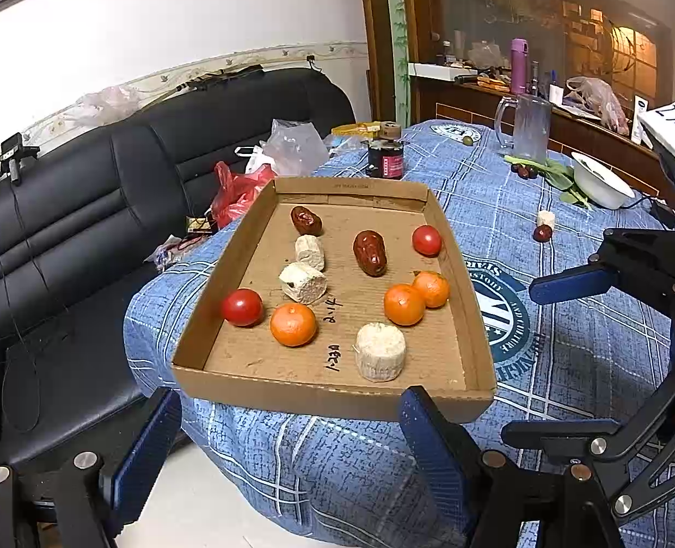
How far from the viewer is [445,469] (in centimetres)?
7.5

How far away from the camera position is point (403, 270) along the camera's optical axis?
0.324 m

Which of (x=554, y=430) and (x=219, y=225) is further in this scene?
(x=219, y=225)

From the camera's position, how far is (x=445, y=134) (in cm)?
70.9

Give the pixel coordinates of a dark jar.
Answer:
(385, 158)

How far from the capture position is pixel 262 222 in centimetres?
37.7

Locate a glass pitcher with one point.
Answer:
(529, 125)

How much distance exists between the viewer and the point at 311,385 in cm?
17.6

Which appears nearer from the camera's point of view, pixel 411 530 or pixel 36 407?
pixel 411 530

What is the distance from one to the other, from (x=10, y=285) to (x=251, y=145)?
993 millimetres

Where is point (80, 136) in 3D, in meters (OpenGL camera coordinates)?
(-0.880, 0.518, -0.857)

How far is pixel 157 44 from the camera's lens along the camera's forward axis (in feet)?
3.158

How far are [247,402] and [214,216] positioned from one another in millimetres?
764

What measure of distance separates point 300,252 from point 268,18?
4.988 feet

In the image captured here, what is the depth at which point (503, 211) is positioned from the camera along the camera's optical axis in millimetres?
433

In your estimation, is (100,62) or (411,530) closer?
(411,530)

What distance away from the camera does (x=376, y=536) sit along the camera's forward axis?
164mm

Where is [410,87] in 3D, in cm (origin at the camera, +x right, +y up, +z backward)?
(36.0, 85.5, -134.9)

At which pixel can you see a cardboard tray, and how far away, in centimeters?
(339, 396), 17.9 centimeters

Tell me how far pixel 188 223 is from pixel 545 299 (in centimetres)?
104.7
